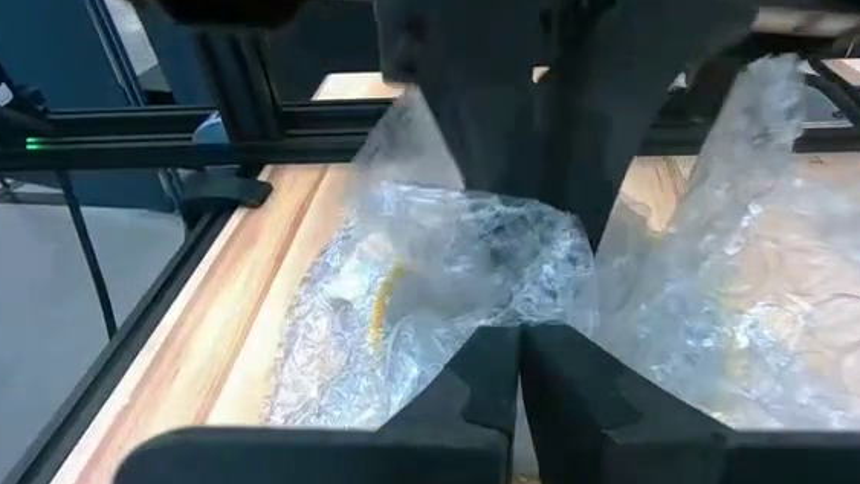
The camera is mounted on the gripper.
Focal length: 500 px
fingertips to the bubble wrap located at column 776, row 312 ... 193 millimeters
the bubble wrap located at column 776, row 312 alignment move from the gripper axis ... right 140 millimeters, down 63 millimeters
